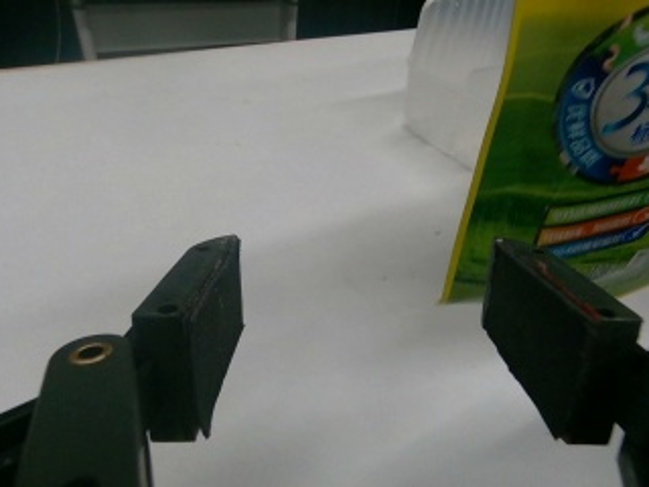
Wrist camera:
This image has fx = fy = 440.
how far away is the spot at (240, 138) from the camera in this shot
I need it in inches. 12.6 inches.
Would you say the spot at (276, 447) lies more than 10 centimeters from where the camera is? Yep.
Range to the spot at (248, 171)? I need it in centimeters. 28.9 centimeters.
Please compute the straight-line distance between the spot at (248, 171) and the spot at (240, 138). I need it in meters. 0.044 meters.
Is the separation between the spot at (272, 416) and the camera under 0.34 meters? Yep.
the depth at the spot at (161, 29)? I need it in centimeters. 154.7 centimeters.
